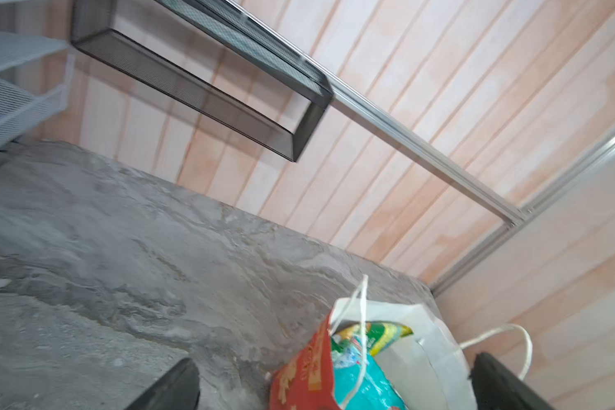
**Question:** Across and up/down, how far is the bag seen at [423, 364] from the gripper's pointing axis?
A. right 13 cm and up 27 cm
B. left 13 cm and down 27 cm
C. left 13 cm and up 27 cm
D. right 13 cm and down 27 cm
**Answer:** D

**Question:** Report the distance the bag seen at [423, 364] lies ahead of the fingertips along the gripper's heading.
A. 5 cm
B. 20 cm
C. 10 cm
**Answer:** B

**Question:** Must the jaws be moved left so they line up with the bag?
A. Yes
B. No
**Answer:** B

